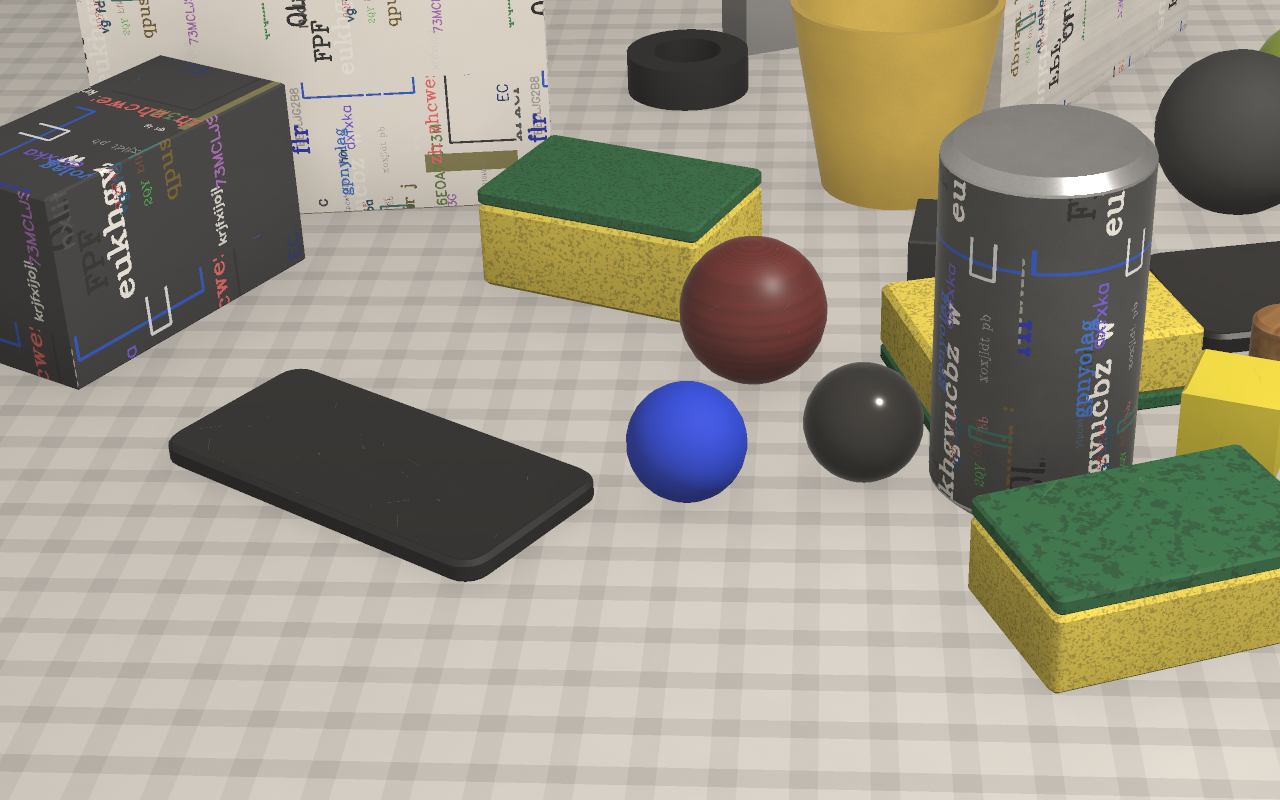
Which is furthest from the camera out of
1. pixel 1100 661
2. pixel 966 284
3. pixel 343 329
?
pixel 343 329

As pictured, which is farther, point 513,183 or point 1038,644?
point 513,183

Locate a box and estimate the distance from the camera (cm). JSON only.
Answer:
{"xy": [140, 213], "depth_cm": 82.1}

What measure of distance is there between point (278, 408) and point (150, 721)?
0.168 metres

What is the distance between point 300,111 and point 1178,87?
35.8 cm

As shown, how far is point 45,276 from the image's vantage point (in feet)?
2.618

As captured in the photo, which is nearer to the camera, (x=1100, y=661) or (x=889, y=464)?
(x=1100, y=661)

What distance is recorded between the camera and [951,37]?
884 millimetres

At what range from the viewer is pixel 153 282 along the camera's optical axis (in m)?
0.836

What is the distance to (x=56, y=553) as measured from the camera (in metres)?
0.722

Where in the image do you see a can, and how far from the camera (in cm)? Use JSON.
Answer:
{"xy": [1038, 297], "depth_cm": 67.0}

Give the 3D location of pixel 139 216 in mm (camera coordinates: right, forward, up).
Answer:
(-184, 821, 68)

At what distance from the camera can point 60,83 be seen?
43.03 inches

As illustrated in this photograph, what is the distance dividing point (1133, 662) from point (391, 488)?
0.809 feet

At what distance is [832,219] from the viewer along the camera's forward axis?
925 millimetres

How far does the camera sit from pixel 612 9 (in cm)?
116.0

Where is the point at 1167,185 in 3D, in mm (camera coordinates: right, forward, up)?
(223, 943, 91)

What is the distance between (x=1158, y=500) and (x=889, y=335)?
0.161 meters

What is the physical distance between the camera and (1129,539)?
2.118ft
